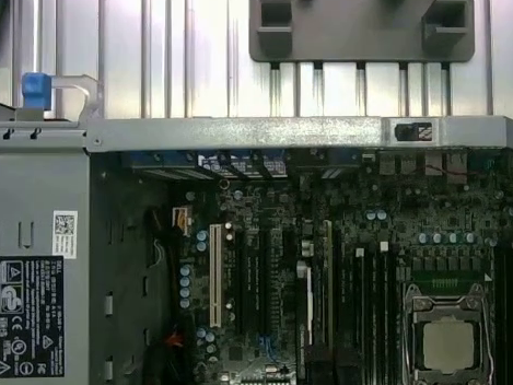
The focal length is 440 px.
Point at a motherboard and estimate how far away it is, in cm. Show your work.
Pixel: (360, 251)
Edges: (181, 277), (494, 275)
Apparent size = sqrt((494 - 181)^2 + (277 - 275)^2) = 313 px
Real size ≈ 27.0 cm
Depth = focal length * real size / apparent size = 440 * 27.0 / 313 = 38.0 cm
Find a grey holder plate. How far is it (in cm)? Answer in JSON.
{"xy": [318, 10], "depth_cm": 39.7}
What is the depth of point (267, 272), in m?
0.368
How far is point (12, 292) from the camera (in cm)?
22.7
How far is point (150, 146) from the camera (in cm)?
22.6
